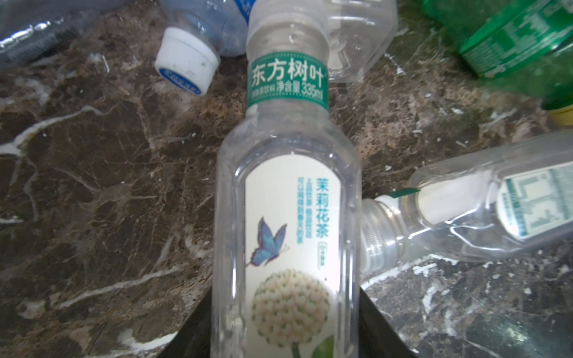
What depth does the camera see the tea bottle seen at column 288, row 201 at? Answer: approx. 0.066 metres
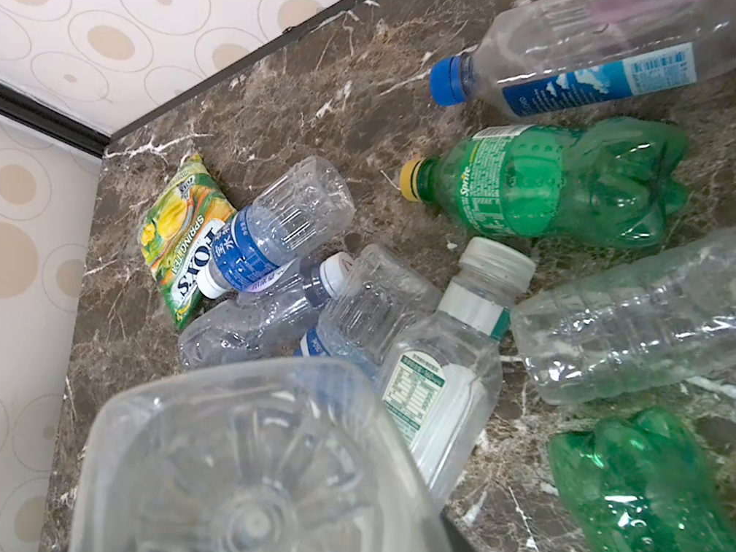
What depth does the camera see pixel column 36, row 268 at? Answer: approx. 0.661 metres
